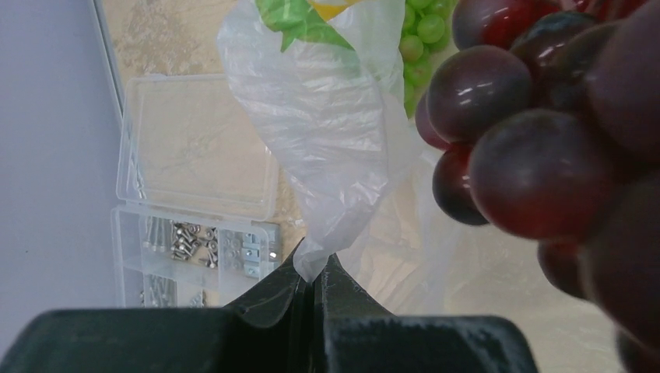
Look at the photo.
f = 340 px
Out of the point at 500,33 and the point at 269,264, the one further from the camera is the point at 269,264.
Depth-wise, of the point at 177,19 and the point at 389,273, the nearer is the point at 389,273.
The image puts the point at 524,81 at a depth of 6.4 cm.
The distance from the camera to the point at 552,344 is 25.0 cm.
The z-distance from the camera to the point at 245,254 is 33.1 cm.
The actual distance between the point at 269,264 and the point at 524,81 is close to 29.7 cm.
